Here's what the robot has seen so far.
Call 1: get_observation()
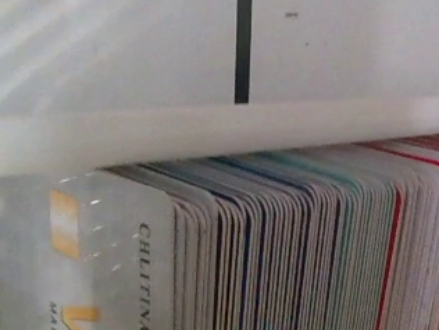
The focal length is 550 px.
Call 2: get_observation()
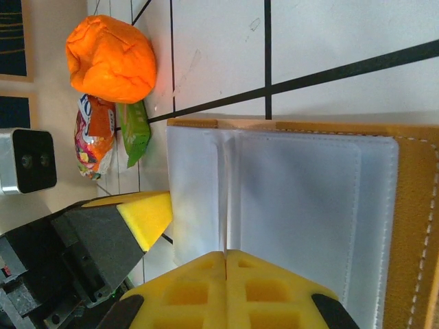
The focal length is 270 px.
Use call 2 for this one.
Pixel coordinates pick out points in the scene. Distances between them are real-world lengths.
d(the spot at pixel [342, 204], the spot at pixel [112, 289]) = 15 cm
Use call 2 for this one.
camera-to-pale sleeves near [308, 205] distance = 9 cm
